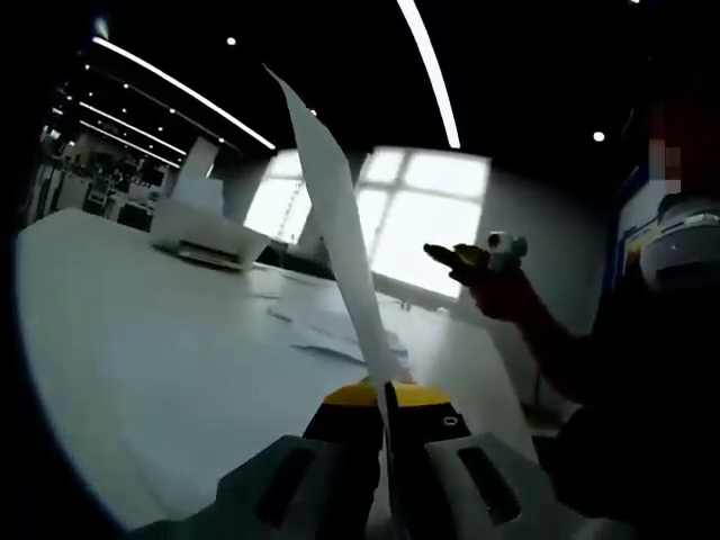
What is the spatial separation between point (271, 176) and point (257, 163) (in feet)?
2.894

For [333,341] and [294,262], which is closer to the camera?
[333,341]

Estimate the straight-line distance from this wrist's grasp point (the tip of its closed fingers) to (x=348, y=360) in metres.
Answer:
0.228

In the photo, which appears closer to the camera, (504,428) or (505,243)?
(504,428)

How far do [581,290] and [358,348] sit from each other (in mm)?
2713

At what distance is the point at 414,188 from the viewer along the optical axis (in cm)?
286.9

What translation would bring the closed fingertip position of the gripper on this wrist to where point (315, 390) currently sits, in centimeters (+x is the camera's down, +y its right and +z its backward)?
(7.3, -6.4, -9.0)

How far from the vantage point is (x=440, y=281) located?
2526mm

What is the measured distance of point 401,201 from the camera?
9.515 ft

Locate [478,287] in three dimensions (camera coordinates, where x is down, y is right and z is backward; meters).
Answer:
(0.030, 0.170, -0.389)

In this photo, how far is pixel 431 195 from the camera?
2771 mm

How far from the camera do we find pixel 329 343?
376 millimetres

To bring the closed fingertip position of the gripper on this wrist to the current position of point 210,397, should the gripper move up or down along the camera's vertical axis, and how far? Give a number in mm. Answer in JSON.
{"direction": "down", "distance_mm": 48}

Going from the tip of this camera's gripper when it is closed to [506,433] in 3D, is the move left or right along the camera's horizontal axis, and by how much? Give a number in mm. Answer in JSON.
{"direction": "right", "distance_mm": 157}

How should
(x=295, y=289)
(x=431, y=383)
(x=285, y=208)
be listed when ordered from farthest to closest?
(x=285, y=208) → (x=295, y=289) → (x=431, y=383)

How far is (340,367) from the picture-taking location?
29.9 centimetres

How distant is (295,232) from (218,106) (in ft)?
8.680

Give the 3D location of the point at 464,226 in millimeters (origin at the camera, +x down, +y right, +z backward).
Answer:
(-493, 943, -2544)

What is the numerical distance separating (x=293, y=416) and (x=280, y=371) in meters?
0.076

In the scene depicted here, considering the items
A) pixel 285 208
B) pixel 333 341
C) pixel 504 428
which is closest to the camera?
pixel 504 428

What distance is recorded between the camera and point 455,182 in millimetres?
2691

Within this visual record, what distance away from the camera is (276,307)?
18.28 inches

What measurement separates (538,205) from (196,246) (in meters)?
3.036

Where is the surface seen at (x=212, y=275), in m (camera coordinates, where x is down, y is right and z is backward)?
(0.012, -0.426, -0.489)

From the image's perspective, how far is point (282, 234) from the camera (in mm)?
3580

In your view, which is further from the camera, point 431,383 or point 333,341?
point 333,341

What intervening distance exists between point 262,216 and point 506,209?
394.1 cm
